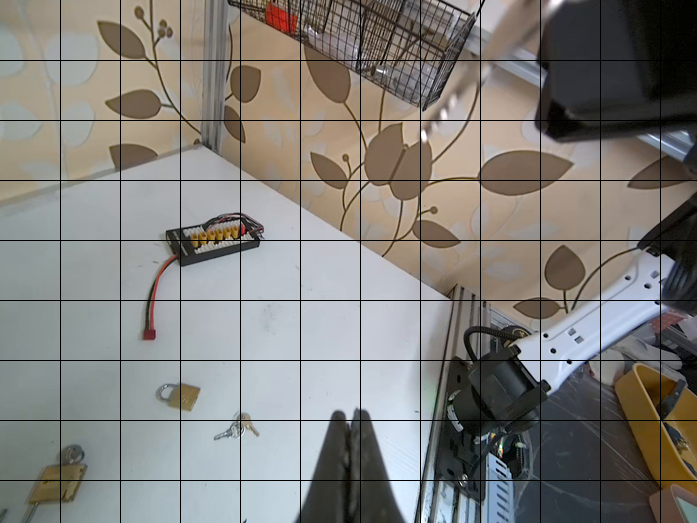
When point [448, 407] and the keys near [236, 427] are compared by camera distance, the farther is point [448, 407].
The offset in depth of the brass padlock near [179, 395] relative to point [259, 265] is -18.6 centimetres.
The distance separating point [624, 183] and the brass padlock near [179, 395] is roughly 74.1 centimetres.
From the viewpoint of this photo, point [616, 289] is 33.7 centimetres away.
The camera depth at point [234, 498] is 30.5 centimetres.
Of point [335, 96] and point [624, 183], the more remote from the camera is point [335, 96].
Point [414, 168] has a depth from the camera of 62.4 centimetres.
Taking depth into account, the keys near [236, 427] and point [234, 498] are 6.4 centimetres apart.
